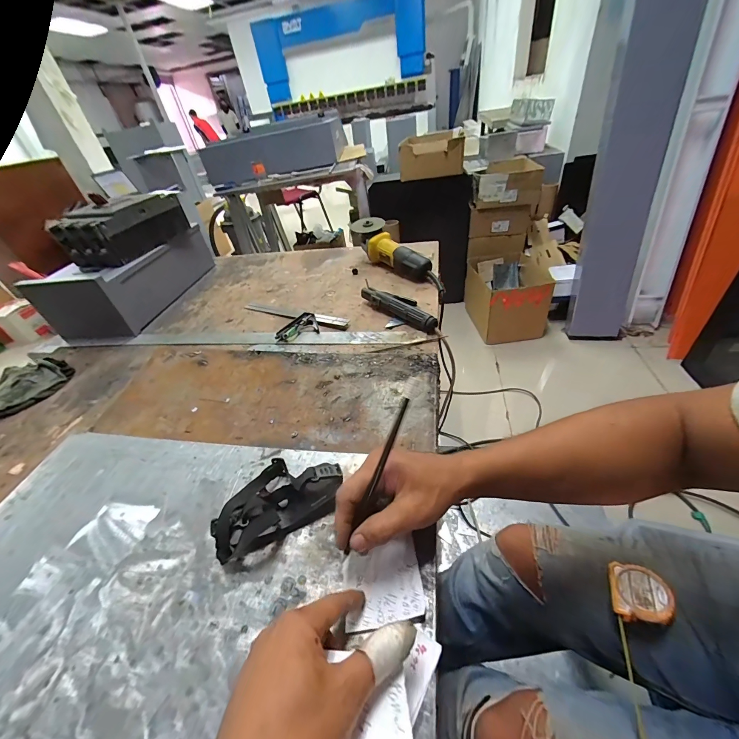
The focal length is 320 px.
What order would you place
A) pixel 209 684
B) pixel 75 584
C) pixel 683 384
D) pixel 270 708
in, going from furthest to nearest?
1. pixel 683 384
2. pixel 75 584
3. pixel 209 684
4. pixel 270 708

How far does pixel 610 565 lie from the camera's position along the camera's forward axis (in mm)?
403

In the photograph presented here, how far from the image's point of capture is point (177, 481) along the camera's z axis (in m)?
0.410

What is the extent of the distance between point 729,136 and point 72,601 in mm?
2209

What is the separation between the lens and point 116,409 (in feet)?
1.717

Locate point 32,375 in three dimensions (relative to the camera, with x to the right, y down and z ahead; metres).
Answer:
(-0.707, 0.012, 0.668)

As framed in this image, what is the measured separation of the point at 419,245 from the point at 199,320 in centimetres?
63.3

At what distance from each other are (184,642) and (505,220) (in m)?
1.871

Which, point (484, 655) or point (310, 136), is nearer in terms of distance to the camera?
point (484, 655)

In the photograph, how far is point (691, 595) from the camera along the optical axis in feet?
1.206

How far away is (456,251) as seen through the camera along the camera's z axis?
1.690 m

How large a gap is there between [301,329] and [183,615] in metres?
0.489

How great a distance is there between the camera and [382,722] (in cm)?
20.2

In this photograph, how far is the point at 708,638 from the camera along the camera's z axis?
34.8cm

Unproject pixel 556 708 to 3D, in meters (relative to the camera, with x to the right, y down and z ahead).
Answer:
(0.200, 0.363, 0.341)

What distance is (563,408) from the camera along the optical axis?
59.67 inches

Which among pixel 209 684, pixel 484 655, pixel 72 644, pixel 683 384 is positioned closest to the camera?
pixel 209 684

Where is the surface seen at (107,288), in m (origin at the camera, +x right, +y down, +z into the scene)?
(-0.577, -0.178, 0.702)

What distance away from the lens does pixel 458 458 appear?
0.320m

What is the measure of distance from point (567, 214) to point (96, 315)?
2162 millimetres

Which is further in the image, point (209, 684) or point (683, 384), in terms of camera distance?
point (683, 384)

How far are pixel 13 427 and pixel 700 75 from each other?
250.6cm

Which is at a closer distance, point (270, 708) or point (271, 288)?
point (270, 708)
